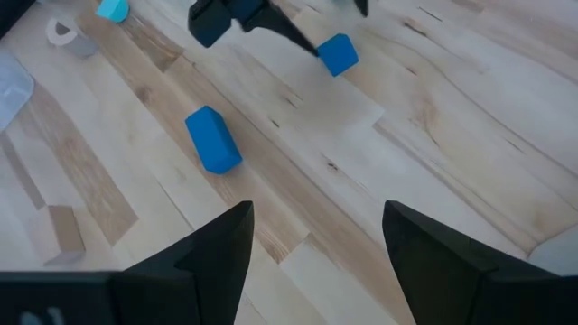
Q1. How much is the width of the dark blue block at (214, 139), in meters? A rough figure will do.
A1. 0.04 m

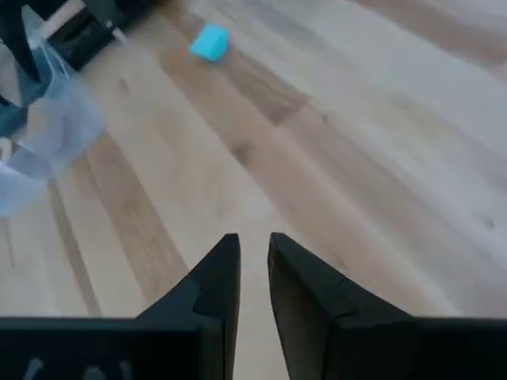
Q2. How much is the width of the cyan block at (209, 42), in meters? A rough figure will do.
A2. 0.03 m

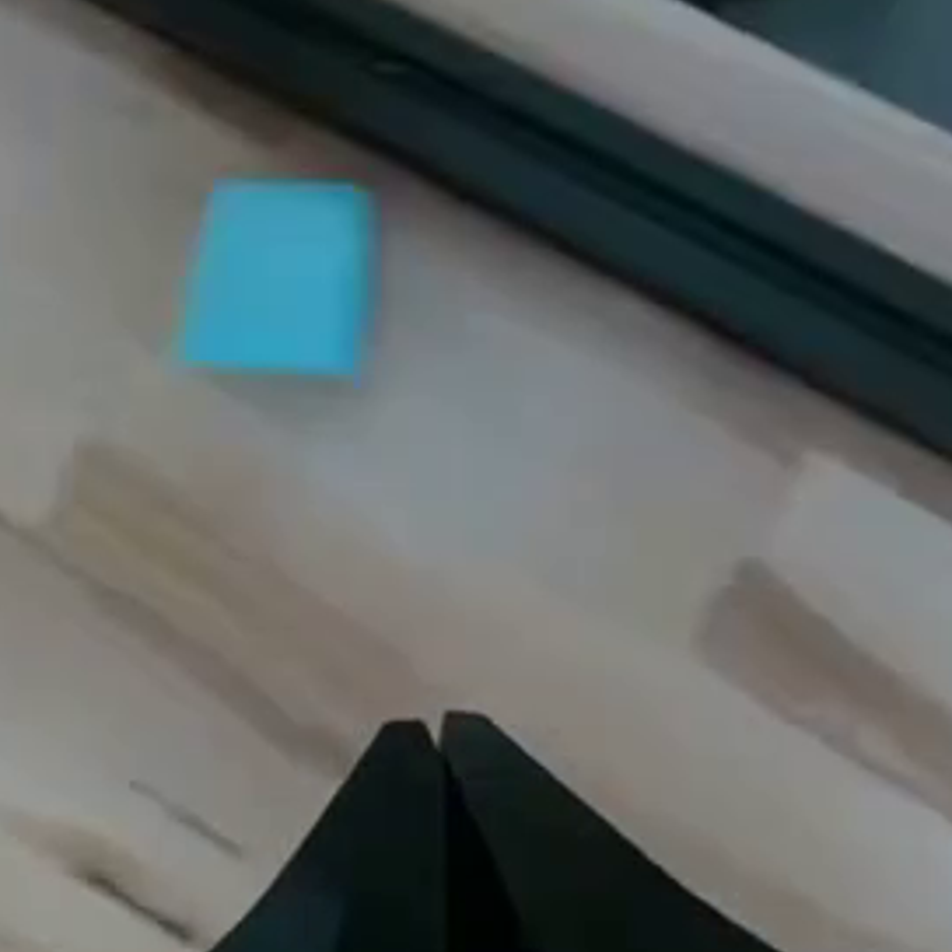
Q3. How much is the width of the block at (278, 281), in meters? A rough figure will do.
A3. 0.03 m

